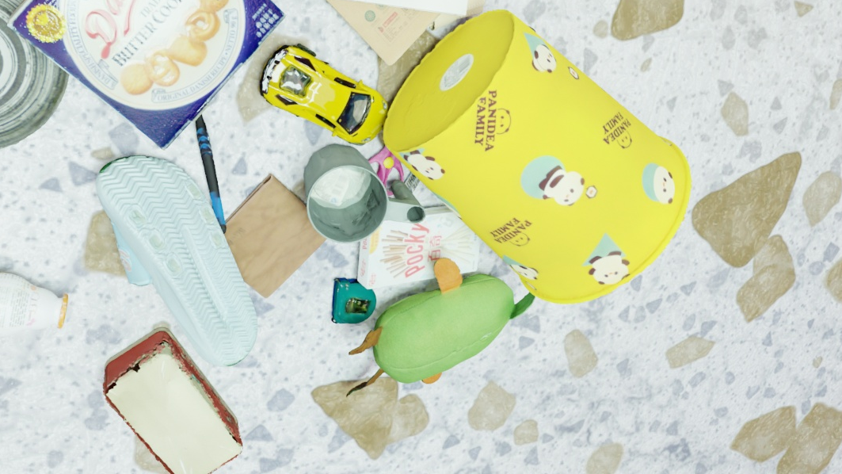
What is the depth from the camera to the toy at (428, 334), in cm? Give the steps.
Edge pixels: (346, 395), (474, 274)
True span across the line of sight ≈ 21.3 cm
Span in pixels = sqrt((474 - 346)^2 + (395 - 274)^2) = 176 px
Focal length ≈ 730 px
Distance from the camera = focal length * true span / span in pixels = 730 * 21.3 / 176 = 88.3 cm
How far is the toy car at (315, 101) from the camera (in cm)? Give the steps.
Edge pixels: (265, 64), (383, 122)
True span across the line of sight ≈ 14.3 cm
Span in pixels = sqrt((383 - 265)^2 + (122 - 64)^2) = 131 px
Distance from the camera = focal length * true span / span in pixels = 730 * 14.3 / 131 = 79.7 cm
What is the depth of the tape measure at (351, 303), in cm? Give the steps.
Edge pixels: (353, 278), (353, 323)
True span across the line of sight ≈ 5.4 cm
Span in pixels = 323 - 278 = 45 px
Distance from the camera = focal length * true span / span in pixels = 730 * 5.4 / 45 = 87.6 cm
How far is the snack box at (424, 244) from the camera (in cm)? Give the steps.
Edge pixels: (358, 262), (479, 240)
True span across the line of sight ≈ 14.7 cm
Span in pixels = sqrt((479 - 358)^2 + (262 - 240)^2) = 123 px
Distance from the camera = focal length * true span / span in pixels = 730 * 14.7 / 123 = 87.2 cm
